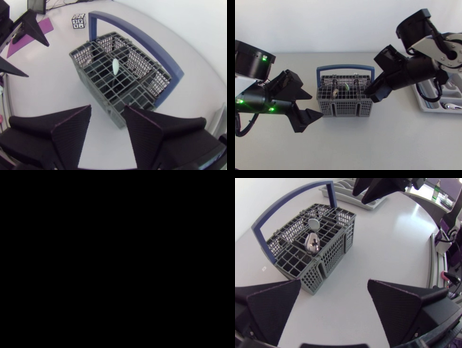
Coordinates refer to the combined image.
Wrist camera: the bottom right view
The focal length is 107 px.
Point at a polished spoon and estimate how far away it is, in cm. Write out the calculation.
Pixel: (311, 242)
Endpoints: (311, 232), (311, 253)
Apparent size = 253 - 232 = 21 px
Actual size ≈ 3.7 cm
Depth = focal length * actual size / apparent size = 107 * 3.7 / 21 = 18.9 cm
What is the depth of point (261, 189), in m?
0.449
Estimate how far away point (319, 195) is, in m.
0.618
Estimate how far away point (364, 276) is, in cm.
28.8
